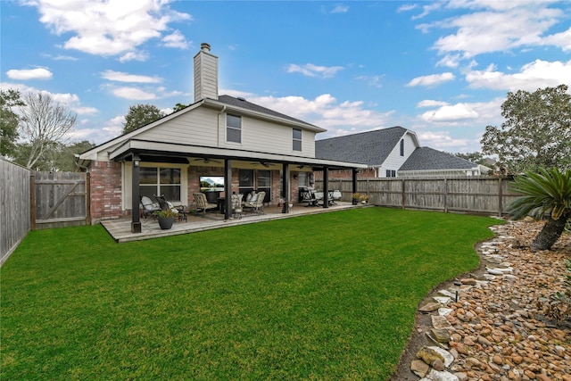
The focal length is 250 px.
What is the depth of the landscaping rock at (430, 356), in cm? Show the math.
Opposite edges: (420, 349), (444, 362)
Actual size ≈ 25.7 cm
Size in the image = √((444 - 420)² + (362 - 349)²) = 27 px
Distance = focal length · actual size / size in the image = 250 · 25.7 / 27 = 238.0 cm
